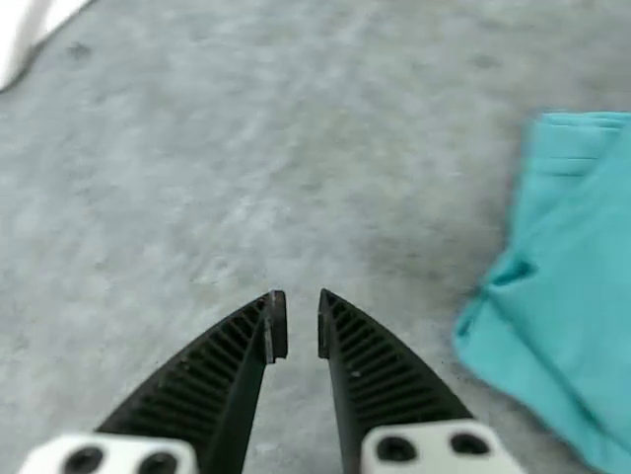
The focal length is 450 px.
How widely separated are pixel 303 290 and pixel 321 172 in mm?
55

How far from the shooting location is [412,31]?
7.50 inches

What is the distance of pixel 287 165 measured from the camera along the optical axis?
0.655ft

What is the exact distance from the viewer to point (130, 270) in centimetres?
20.6

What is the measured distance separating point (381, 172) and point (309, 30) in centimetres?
6.8

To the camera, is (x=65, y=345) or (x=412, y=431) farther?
(x=65, y=345)

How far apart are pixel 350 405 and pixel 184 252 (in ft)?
0.445

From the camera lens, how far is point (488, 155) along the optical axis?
0.654 ft

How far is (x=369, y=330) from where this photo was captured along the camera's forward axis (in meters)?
0.109

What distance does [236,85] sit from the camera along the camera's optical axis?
0.194 metres

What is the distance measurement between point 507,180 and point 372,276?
74mm

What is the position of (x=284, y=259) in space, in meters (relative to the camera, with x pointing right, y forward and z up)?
(-0.009, 0.206, -0.013)

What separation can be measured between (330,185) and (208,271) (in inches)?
2.69

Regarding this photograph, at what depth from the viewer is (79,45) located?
0.192 meters

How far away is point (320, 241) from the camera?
0.205 meters

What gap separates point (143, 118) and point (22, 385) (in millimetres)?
139

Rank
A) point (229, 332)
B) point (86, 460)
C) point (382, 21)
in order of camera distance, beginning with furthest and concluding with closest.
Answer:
point (382, 21) → point (229, 332) → point (86, 460)

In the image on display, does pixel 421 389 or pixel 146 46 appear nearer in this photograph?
pixel 421 389

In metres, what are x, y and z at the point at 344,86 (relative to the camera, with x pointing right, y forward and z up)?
(0.017, 0.194, 0.062)

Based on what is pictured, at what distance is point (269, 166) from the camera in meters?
0.200

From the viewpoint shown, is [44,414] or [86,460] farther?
[44,414]

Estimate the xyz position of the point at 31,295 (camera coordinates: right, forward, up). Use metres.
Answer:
(-0.126, 0.208, -0.030)

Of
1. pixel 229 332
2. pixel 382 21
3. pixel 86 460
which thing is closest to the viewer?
pixel 86 460
